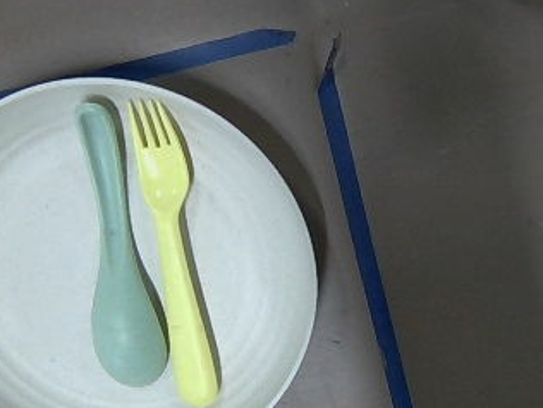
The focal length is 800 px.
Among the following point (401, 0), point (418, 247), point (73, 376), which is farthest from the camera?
point (73, 376)

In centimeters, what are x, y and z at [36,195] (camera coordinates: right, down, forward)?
(-11.7, -0.4, 42.5)

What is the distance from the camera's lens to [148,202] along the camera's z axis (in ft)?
1.363

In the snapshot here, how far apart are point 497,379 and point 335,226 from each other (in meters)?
0.122

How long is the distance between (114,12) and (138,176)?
0.262 ft

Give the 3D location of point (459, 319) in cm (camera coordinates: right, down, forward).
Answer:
(10.0, 6.1, 41.9)

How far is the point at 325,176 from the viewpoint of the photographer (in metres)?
0.411

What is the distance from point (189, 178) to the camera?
1.355 feet

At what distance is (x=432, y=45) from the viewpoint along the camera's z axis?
1.282ft

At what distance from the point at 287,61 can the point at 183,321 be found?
0.465 feet

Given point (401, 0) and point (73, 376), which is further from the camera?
point (73, 376)

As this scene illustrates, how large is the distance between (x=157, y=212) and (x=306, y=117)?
0.088 m

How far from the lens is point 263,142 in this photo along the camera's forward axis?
0.411 m

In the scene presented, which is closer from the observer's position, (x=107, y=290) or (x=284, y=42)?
(x=284, y=42)

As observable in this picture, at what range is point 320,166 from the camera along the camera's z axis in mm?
410

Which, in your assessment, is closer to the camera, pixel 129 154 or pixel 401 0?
pixel 401 0

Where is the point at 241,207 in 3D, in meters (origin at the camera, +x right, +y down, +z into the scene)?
(-0.015, 0.002, 0.415)

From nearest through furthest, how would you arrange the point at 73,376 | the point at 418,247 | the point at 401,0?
the point at 401,0, the point at 418,247, the point at 73,376

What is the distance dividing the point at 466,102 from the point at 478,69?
1.7 cm

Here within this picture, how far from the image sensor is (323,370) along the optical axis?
1.420ft

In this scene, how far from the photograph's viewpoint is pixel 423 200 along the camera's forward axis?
40.8cm

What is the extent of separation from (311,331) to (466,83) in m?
0.147

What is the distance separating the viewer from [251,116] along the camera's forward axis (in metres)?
0.408
